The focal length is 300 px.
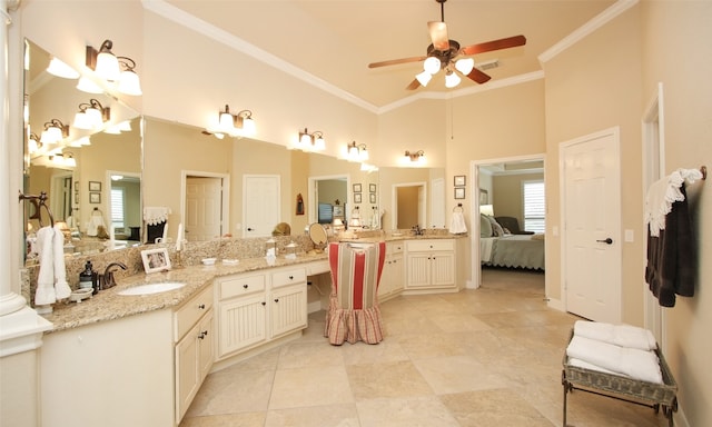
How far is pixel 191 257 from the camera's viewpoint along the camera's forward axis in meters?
2.74

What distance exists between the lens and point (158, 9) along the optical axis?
2578mm

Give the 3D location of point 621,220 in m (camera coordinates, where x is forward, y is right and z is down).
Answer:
(3.10, 2.73, 0.07)

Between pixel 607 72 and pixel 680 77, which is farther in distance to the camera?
pixel 607 72

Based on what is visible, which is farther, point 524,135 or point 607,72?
point 524,135

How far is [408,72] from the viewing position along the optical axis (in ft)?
14.1

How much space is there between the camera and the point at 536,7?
305cm

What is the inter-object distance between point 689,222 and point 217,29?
3.87 m

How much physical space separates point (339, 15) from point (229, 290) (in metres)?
2.87

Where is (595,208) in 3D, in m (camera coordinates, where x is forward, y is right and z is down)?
(3.41, 2.71, -0.06)

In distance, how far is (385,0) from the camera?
290cm

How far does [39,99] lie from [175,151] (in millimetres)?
1138

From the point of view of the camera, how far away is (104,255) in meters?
2.03

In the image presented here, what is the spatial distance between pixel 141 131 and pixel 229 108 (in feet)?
2.94

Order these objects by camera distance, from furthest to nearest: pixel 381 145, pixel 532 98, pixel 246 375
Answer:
pixel 381 145 > pixel 532 98 > pixel 246 375

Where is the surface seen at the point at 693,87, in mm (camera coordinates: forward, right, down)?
(1624, 1819, -680)

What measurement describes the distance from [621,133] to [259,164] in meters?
3.81

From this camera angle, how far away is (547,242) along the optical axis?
4145 millimetres

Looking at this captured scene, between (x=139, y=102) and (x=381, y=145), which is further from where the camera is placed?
(x=381, y=145)

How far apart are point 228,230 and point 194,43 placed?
5.91 feet

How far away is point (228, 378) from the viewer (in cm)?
237

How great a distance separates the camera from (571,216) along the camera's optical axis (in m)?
3.73

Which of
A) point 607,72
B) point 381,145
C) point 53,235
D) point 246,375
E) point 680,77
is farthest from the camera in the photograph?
point 381,145
